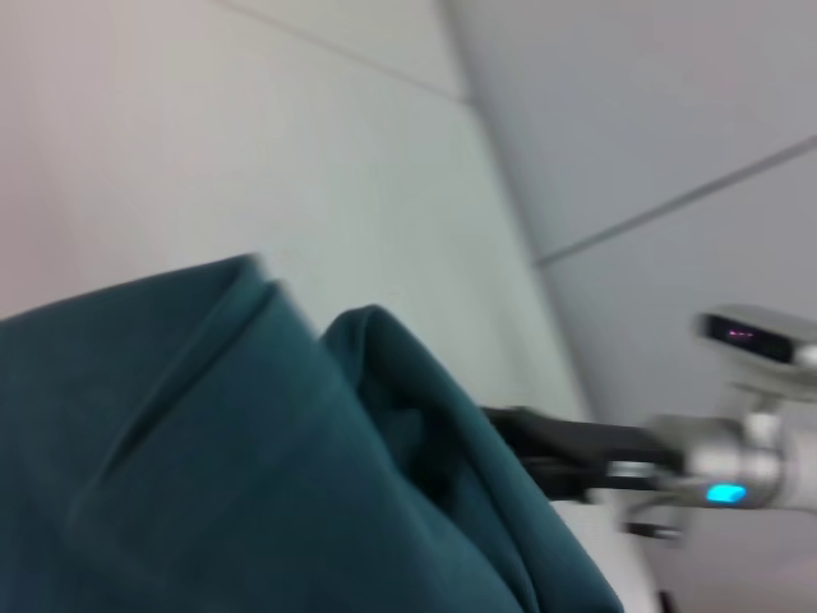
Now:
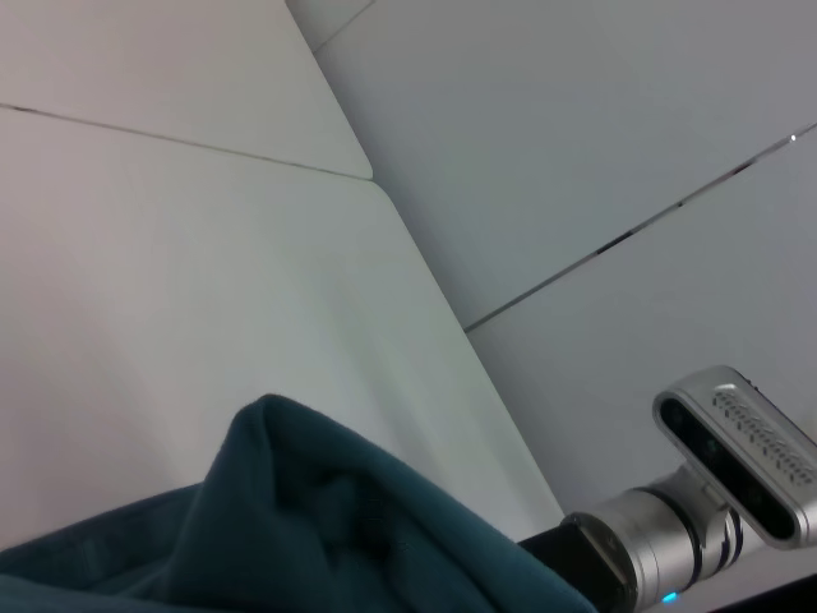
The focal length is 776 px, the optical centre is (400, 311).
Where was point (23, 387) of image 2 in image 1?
[74, 234]
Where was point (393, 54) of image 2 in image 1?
out of view
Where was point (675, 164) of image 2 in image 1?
[751, 109]
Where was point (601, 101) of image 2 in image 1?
[682, 36]
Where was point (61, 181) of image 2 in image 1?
[126, 43]
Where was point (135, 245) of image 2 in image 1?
[194, 119]
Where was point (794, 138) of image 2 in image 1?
out of view
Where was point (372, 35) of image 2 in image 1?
out of view
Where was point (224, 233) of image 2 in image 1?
[281, 123]
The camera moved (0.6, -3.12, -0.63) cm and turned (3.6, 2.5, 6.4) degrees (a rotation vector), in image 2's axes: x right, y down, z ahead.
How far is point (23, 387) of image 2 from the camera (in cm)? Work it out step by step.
In image 1: (74, 234)
Lens distortion: small
Without the rotation = (74, 234) rotated by (-3.6, -2.5, -6.4) degrees = (30, 321)
Shift in y = 321 - 387 = -66 px
Pixels from centre = 321 - 311 = 10 px
Depth = (focal length * move down - pixels from centre * move ahead) / shift = (776 * (-3.12) - 10 * (-0.63)) / (-66) = (-2421.12 - (-6.3)) / (-66) = -2414.82 / (-66) = 36.6 cm
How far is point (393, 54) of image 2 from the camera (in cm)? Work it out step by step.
In image 1: out of view, so can't triangulate
Depth: about 89.8 cm
